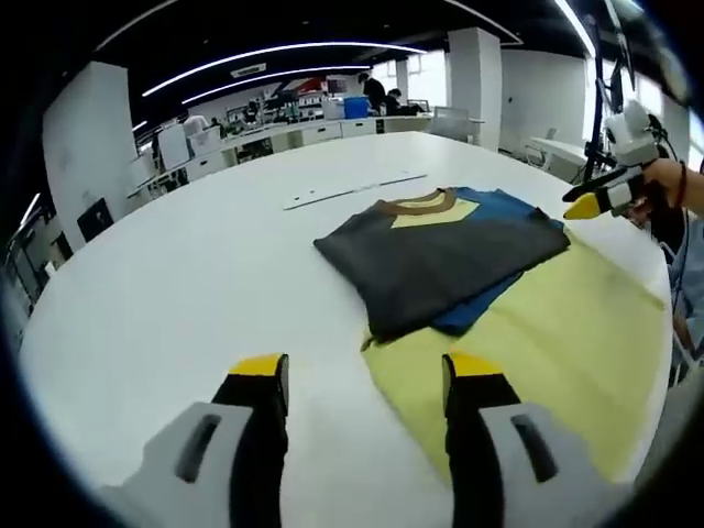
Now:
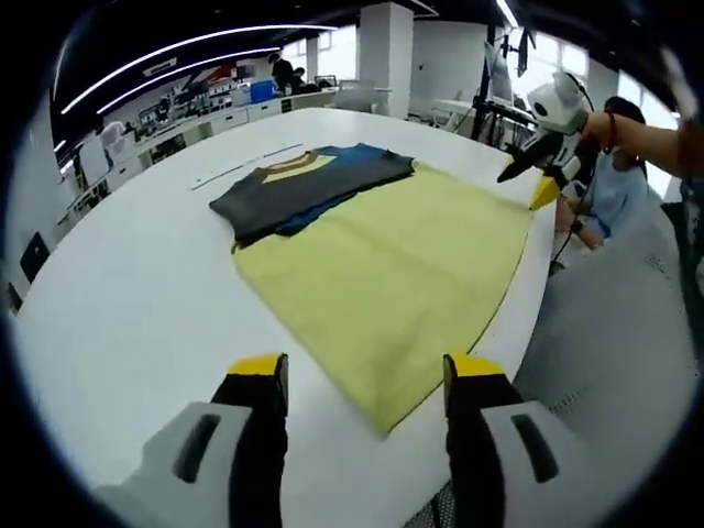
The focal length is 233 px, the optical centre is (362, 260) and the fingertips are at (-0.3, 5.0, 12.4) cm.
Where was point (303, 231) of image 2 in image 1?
[472, 330]
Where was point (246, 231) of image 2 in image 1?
[391, 322]
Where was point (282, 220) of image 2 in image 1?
[442, 308]
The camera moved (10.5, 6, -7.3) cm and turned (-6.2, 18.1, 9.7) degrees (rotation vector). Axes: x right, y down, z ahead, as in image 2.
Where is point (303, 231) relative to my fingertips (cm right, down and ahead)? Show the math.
In image 1: (472, 330)
Lens distortion: too large to triangulate
Depth by eye ≈ 25.8 cm
Right of the camera ≈ -6.8 cm
Down from the camera ≈ -3.3 cm
Offset = (right, down, depth) − fingertips = (-6.8, -3.3, 25.8) − (-0.3, 5.0, 12.4) = (-6.5, -8.3, 13.4) cm
Between the fingers? no
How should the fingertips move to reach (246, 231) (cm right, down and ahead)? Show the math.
In image 1: (391, 322)
Lens distortion: too large to triangulate
Depth by eye ≈ 24.8 cm
Right of the camera ≈ -13.6 cm
Down from the camera ≈ -3.4 cm
Offset = (right, down, depth) − fingertips = (-13.6, -3.4, 24.8) − (-0.3, 5.0, 12.4) = (-13.3, -8.4, 12.4) cm
Between the fingers? no
